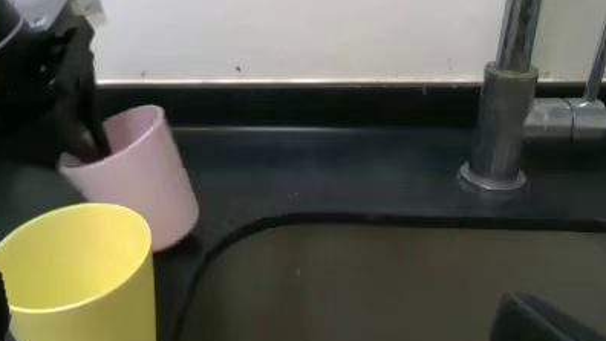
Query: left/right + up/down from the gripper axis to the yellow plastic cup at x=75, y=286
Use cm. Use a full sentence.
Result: To center the yellow plastic cup at x=75, y=286 on the tool axis, the gripper moves 9.4 centimeters left and 12.2 centimeters down.
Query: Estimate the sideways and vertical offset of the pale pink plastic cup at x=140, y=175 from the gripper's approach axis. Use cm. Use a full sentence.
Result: The in-plane displacement from the gripper axis to the pale pink plastic cup at x=140, y=175 amounts to 7.0 centimeters left and 9.3 centimeters down.
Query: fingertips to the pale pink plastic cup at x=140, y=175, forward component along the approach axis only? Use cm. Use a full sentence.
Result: The fingertips would come level with the pale pink plastic cup at x=140, y=175 after a forward move of 18.6 centimeters.
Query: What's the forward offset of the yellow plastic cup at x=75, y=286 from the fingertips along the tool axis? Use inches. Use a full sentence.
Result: The approach depth from the fingertips to the yellow plastic cup at x=75, y=286 is about 4.8 inches.
